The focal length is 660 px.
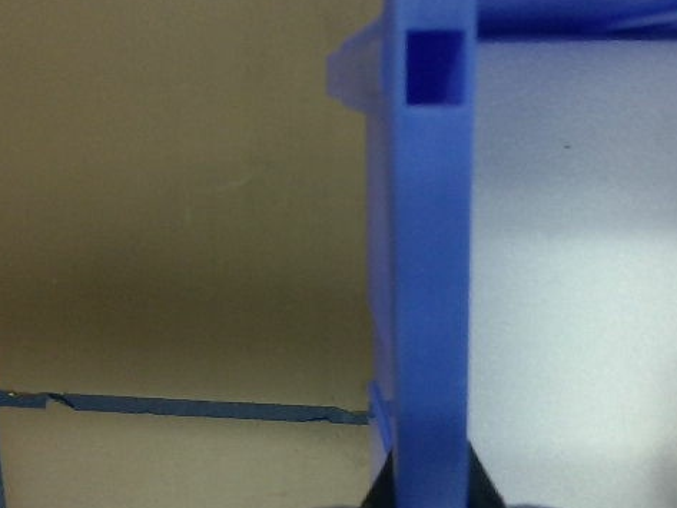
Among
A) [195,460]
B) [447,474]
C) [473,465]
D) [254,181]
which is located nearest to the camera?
[447,474]

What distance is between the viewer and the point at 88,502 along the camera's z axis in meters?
0.398

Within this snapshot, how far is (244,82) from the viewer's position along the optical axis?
0.328 m

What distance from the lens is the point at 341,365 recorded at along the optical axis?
36.3cm

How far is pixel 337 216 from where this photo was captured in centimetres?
34.2

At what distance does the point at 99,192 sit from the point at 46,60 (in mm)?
68

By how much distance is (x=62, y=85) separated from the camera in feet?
1.099

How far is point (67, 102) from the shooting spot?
337 millimetres

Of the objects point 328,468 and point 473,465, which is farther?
point 328,468

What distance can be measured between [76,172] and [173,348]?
105 millimetres

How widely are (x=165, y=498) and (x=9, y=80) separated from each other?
0.796 ft

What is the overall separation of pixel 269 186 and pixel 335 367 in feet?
0.343

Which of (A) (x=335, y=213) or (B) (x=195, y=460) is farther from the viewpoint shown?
(B) (x=195, y=460)

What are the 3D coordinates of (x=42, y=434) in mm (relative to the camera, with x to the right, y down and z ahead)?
(-167, 102, 388)

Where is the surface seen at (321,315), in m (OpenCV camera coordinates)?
(-0.009, 0.033, 0.357)

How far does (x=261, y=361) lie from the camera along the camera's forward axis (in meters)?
0.366

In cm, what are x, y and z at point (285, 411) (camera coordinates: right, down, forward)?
(-2.9, 8.8, 37.3)

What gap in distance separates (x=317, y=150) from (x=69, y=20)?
13.4 cm

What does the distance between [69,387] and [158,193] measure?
12.3 centimetres

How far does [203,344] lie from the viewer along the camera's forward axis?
36.6cm

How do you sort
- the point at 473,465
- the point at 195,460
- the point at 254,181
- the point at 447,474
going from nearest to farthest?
the point at 447,474 < the point at 473,465 < the point at 254,181 < the point at 195,460

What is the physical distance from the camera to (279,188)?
0.340 metres

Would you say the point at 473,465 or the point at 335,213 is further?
the point at 335,213
